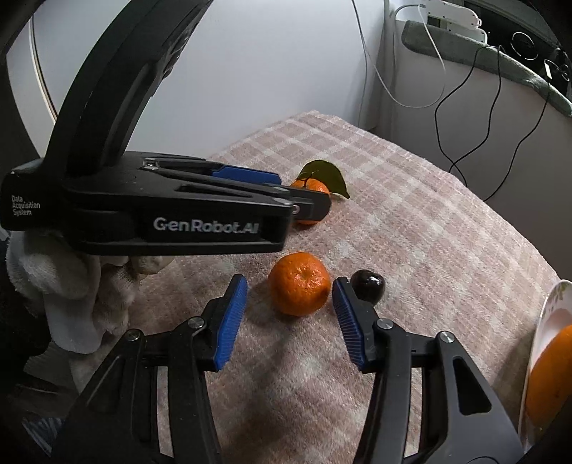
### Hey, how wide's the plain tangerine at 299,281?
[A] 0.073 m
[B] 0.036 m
[B] 0.036 m

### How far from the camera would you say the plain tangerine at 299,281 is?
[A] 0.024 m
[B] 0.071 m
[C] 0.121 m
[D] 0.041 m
[C] 0.121 m

